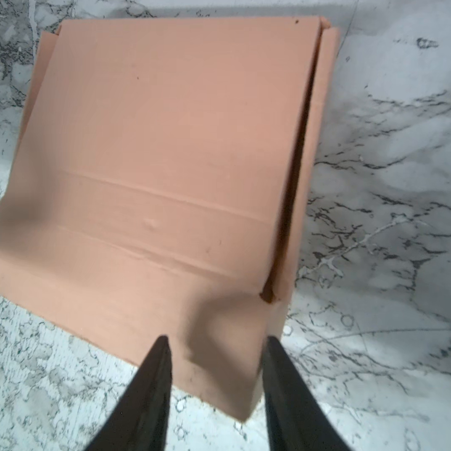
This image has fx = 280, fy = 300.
Exercise: find the lateral displacement from the fingertips to the paper box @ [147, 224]. (Unit: cm)
left: 2.8
For pointing straight at the paper box, is the needed shift up or down in the camera frame?
up
how far do the fingers have to go forward to get to the paper box
(Unit: cm) Number only.
3.7
